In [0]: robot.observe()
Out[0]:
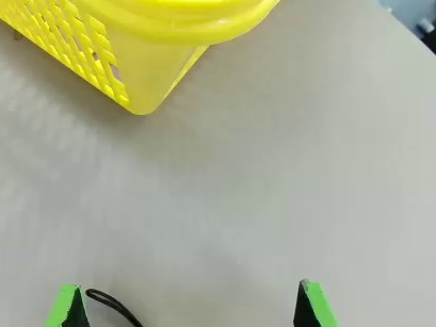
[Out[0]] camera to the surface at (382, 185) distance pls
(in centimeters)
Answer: 29.4
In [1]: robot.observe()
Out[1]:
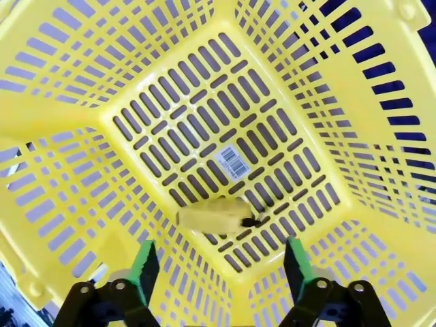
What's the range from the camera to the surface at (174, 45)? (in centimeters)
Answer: 23.5
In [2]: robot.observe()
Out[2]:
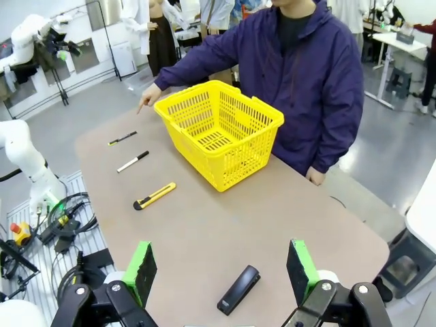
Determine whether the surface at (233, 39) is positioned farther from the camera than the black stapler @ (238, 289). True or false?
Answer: true
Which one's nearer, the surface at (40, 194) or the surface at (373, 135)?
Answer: surface at (40, 194)
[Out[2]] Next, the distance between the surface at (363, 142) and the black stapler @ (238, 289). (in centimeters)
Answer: 229.3
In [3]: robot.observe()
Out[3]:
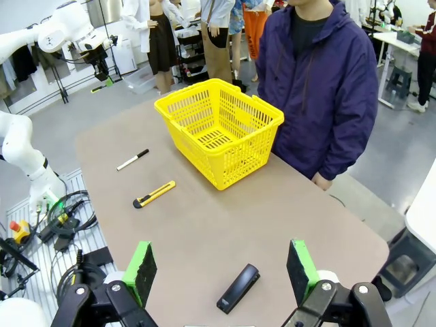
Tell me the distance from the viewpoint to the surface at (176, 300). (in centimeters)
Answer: 50.3
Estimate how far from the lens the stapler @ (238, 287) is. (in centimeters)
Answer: 47.4
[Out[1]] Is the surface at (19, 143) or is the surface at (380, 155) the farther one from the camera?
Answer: surface at (380, 155)
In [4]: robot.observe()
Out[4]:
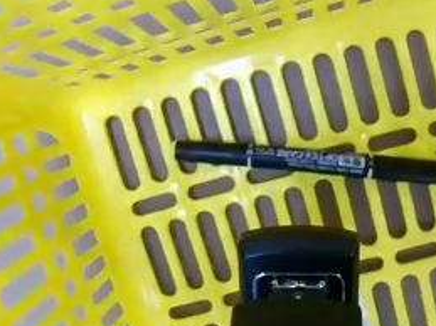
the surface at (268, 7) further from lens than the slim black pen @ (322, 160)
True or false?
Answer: false
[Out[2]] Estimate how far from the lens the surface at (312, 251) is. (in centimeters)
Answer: 55.9
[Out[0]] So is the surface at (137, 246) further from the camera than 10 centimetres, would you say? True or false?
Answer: true
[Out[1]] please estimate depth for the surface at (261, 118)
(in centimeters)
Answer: 26.6
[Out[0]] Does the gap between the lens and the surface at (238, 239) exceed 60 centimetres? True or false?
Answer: false
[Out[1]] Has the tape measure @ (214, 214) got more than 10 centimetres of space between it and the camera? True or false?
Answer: true
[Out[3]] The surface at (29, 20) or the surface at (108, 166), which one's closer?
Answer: surface at (108, 166)
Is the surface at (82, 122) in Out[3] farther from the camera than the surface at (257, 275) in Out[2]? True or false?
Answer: true
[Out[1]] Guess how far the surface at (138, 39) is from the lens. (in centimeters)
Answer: 18.4
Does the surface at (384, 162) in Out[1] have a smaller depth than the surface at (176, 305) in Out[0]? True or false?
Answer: true
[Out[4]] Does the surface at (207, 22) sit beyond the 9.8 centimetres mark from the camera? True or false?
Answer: true
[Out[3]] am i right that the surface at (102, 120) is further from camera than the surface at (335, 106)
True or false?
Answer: true
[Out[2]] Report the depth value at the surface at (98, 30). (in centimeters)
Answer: 337.3
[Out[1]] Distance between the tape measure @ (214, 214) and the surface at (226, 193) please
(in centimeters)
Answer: 7.2
